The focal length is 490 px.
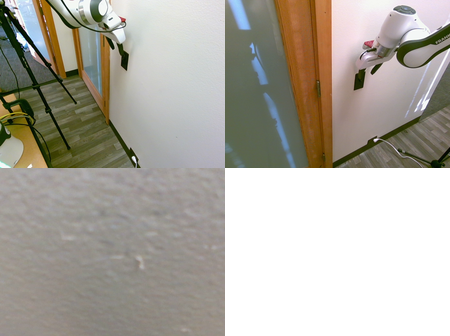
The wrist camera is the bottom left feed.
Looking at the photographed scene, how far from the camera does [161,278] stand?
120 mm

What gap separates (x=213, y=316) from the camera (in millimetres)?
135

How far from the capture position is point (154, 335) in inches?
5.75

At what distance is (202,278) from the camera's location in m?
0.119

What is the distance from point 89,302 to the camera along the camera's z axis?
0.131 metres

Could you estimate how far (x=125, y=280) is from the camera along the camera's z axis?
0.121 meters

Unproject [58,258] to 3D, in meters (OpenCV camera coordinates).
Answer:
(-0.013, 0.002, 0.115)

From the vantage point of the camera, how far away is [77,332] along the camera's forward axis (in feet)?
0.483

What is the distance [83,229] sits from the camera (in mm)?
105

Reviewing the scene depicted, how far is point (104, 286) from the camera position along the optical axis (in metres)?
0.124
